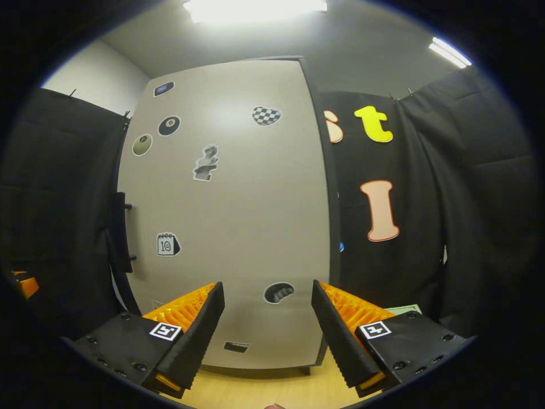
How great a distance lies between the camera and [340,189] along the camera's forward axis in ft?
2.544

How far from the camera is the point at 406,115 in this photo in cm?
74.2

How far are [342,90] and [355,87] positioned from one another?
0.118 m

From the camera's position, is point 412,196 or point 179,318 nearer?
point 179,318

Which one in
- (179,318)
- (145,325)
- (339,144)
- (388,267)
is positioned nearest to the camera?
(145,325)

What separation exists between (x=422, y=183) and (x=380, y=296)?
0.658m

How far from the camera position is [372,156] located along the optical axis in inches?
30.74

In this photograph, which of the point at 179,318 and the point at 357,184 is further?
the point at 357,184

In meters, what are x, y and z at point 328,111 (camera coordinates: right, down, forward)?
(0.321, -0.595, 0.867)

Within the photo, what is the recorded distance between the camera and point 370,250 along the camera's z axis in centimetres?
70.4

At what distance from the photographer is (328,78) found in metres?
0.930

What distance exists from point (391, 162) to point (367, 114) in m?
0.365

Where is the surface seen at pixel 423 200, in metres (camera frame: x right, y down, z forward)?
(0.740, -0.030, 0.663)

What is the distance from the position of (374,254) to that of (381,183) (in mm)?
374

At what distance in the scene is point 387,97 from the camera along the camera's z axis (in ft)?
2.672

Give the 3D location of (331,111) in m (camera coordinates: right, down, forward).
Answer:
(0.335, -0.596, 0.866)

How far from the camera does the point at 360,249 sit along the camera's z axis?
28.05 inches

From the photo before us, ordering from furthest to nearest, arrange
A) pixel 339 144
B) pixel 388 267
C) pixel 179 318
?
pixel 339 144, pixel 388 267, pixel 179 318

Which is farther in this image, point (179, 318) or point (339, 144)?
point (339, 144)

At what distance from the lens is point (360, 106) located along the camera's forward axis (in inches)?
33.41

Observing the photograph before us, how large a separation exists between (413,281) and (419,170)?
62.8 cm

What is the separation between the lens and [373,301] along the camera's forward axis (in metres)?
0.651

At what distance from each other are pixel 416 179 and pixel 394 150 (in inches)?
8.09
